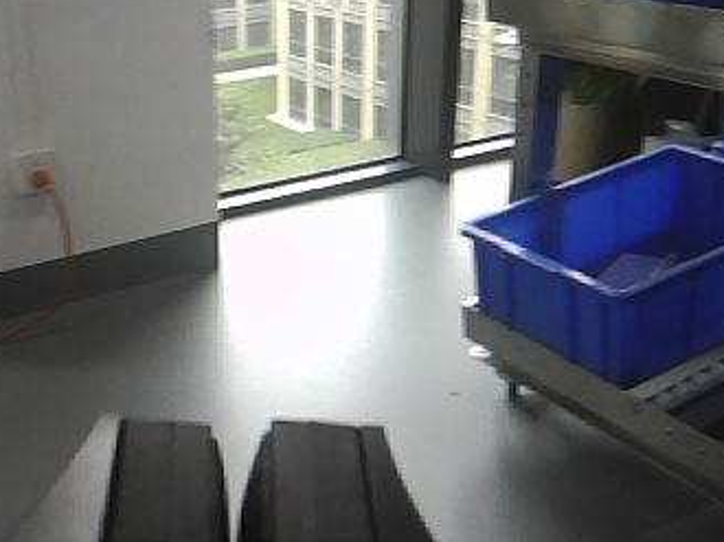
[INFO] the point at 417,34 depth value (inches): 117.3
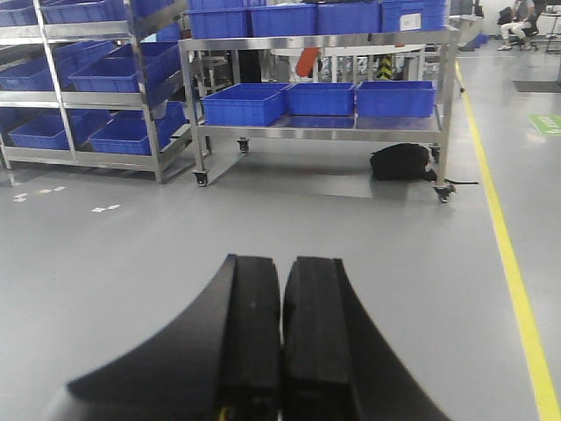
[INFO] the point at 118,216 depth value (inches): 91.7
